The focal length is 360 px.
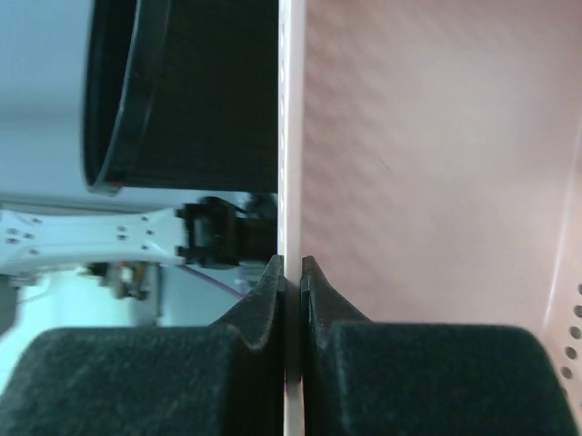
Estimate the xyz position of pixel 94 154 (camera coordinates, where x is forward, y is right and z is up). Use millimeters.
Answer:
(333, -191, 64)

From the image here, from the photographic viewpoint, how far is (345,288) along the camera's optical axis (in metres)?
0.200

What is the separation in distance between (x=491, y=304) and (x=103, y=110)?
0.372 m

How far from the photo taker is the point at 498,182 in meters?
0.206

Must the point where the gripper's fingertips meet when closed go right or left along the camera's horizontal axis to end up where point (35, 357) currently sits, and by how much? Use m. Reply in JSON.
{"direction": "left", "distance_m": 0.023}

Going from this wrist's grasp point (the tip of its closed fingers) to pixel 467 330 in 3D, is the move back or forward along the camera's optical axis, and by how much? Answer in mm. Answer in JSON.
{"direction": "back", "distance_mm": 115}

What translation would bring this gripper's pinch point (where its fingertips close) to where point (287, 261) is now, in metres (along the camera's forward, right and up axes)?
(-0.024, -0.002, 0.002)

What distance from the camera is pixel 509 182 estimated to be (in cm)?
20.6

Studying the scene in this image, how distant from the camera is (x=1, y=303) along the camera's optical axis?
34.66 inches

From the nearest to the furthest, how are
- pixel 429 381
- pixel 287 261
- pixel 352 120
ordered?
pixel 429 381
pixel 287 261
pixel 352 120

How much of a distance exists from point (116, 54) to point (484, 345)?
16.23 inches

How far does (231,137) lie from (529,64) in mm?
200

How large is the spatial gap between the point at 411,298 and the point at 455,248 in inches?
1.54

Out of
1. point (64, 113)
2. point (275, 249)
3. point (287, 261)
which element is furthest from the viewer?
point (64, 113)

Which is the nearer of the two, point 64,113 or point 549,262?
point 549,262

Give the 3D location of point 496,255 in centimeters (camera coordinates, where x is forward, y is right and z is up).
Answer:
(21.4, 12.1, -2.0)

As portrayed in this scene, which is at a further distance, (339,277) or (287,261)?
(339,277)

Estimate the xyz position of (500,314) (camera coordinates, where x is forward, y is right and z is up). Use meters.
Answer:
(0.223, 0.128, -0.058)

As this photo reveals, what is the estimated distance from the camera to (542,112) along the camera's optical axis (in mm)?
202

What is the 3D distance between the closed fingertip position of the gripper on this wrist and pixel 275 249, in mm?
354

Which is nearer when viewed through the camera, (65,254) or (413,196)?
(413,196)

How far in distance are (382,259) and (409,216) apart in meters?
0.029

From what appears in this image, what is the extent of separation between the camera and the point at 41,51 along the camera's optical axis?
547 millimetres

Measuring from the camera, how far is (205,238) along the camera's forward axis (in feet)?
1.428

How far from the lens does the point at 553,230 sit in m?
0.217

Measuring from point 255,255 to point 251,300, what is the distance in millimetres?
402

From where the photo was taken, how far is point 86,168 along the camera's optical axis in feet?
1.070
